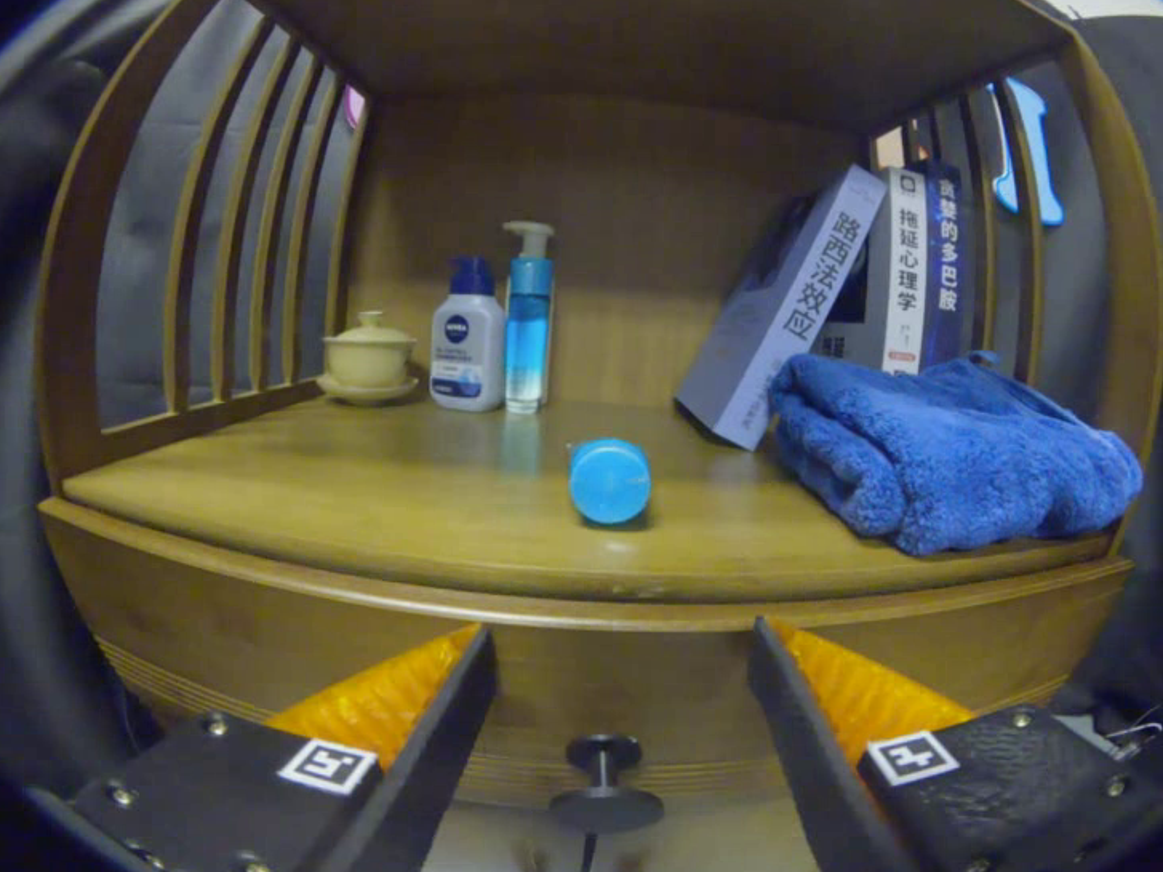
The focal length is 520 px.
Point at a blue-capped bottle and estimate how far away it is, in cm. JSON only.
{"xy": [613, 480], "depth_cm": 19.5}
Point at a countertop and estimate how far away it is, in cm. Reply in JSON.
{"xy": [419, 511], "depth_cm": 19.8}
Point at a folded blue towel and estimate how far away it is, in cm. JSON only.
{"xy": [947, 455], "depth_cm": 17.5}
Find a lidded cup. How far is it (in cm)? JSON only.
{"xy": [368, 359], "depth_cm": 38.5}
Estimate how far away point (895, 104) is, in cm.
35.4
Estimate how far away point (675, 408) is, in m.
0.504
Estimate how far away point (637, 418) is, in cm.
44.4
